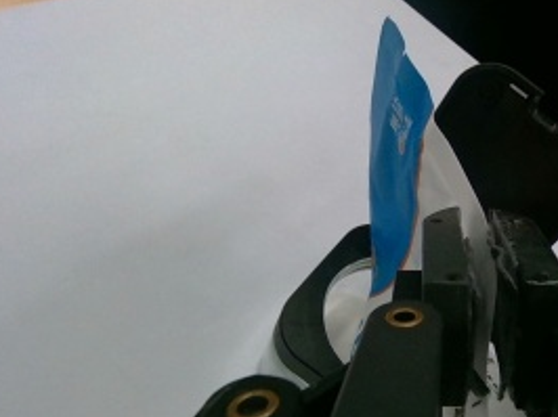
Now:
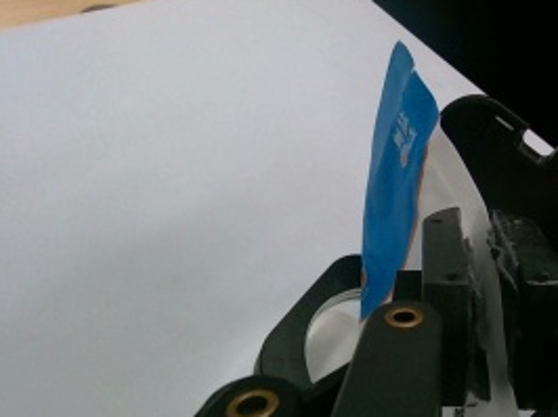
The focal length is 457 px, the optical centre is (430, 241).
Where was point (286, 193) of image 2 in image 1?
[295, 168]
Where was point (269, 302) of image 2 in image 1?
[283, 275]
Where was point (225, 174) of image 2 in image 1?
[235, 149]
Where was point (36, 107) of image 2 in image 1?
[46, 83]
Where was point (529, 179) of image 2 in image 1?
[543, 147]
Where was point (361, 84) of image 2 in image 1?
[367, 59]
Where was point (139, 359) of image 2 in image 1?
[159, 329]
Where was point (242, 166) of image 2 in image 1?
[251, 141]
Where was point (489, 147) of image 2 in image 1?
[503, 115]
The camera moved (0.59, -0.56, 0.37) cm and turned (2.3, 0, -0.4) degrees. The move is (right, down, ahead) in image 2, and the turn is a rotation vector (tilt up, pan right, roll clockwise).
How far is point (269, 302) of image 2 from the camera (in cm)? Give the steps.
Match in image 1: (283, 275)
Lens distortion: small
Corrected for the turn = (283, 275) rotated by (-2.3, 0, 0.4) degrees = (282, 292)
Parallax in x = 282 - 269 = 13 px
Pixels from centre = 282 - 430 = -148 px
Depth = (focal length * move right - pixels from centre * move ahead) / parallax = (457 * 0.59 - (-148) * 0.37) / 13 = (269.63 - (-54.76)) / 13 = 324.39 / 13 = 25.0 cm
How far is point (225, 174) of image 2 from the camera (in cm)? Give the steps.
Match in image 1: (235, 149)
Lens distortion: small
Corrected for the turn = (235, 149) rotated by (-2.3, 0, 0.4) degrees = (237, 167)
Parallax in x = 237 - 225 = 12 px
Pixels from centre = 237 - 430 = -193 px
Depth = (focal length * move right - pixels from centre * move ahead) / parallax = (457 * 0.59 - (-193) * 0.37) / 12 = (269.63 - (-71.41)) / 12 = 341.04 / 12 = 28.4 cm
